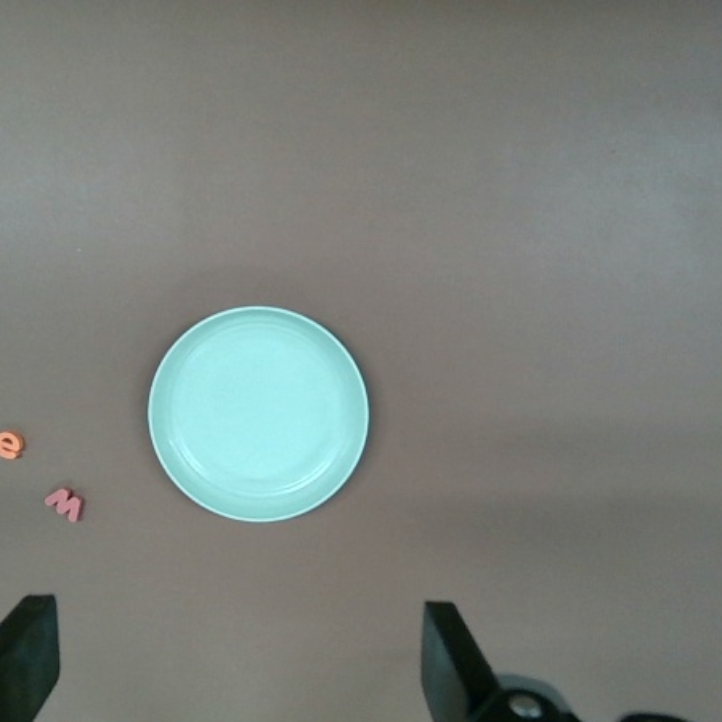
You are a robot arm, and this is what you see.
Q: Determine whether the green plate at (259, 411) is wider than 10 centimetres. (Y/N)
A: Y
